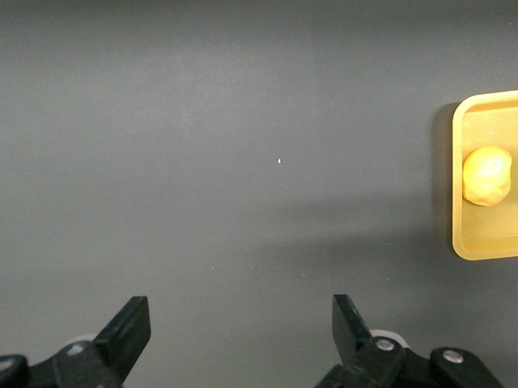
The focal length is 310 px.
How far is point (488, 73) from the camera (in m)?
0.485
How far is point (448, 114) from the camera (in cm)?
49.7
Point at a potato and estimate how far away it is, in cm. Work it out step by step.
Position in the image: (486, 175)
Endpoints: (484, 206), (488, 146)
Apparent size = sqrt((488 - 484)^2 + (206 - 146)^2) = 60 px
True size: about 9.2 cm
Depth = focal length * true size / apparent size = 310 * 9.2 / 60 = 47.5 cm
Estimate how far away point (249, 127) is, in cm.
50.6
